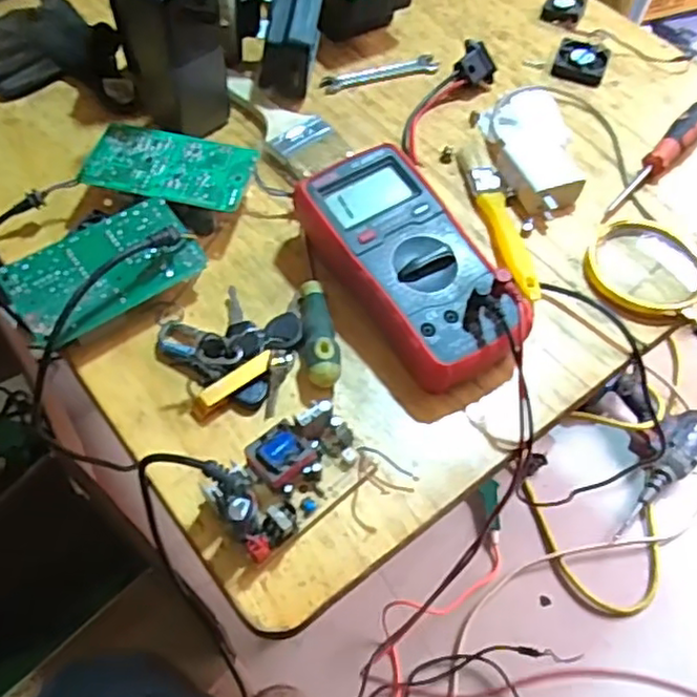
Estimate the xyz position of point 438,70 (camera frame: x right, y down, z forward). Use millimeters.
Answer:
(85, -264, 645)

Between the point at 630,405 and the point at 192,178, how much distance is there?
2.604 ft

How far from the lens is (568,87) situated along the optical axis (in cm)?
64.3

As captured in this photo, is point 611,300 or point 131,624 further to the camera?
point 131,624

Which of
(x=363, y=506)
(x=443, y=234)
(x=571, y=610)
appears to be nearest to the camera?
(x=363, y=506)

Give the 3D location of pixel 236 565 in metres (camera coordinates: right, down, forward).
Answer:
(-0.065, 0.126, 0.394)

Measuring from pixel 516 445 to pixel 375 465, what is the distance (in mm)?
95

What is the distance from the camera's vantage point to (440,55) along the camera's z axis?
666 mm

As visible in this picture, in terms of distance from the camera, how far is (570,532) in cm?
96.2

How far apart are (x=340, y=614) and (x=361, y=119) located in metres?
0.603

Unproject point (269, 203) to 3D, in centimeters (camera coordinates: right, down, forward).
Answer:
(-6.4, -11.7, 54.6)

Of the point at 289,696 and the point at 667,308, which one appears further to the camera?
the point at 289,696

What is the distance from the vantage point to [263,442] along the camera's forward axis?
1.331ft

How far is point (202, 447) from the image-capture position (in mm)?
428

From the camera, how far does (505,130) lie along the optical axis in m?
0.587

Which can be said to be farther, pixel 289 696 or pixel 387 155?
pixel 289 696

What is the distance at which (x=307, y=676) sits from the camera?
835mm

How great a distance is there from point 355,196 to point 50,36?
342mm

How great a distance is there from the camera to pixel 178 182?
1.665 feet

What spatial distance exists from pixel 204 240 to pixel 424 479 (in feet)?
0.810

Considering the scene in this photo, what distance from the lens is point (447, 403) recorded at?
17.97 inches

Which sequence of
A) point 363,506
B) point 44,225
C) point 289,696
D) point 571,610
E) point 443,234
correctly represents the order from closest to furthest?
point 363,506
point 443,234
point 44,225
point 289,696
point 571,610

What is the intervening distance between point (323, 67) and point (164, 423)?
383 mm
